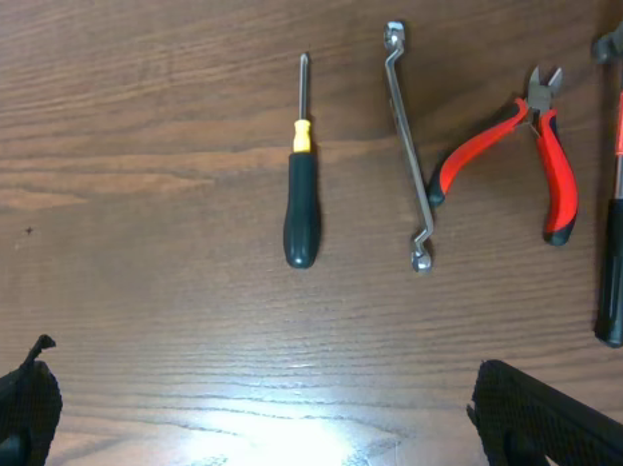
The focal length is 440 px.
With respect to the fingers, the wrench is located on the right.
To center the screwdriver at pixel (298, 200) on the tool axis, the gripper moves 2.3 cm right and 2.4 cm down.
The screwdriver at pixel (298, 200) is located 19.9 cm from the end effector's fingertips.
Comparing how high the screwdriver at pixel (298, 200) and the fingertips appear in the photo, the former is higher.
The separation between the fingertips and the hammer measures 24.8 cm.
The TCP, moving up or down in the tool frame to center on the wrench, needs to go 0.9 cm up.
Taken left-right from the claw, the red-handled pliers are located 17.2 cm right.
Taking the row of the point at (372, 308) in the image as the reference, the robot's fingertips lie below it.
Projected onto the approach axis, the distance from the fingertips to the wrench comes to 20.7 cm.
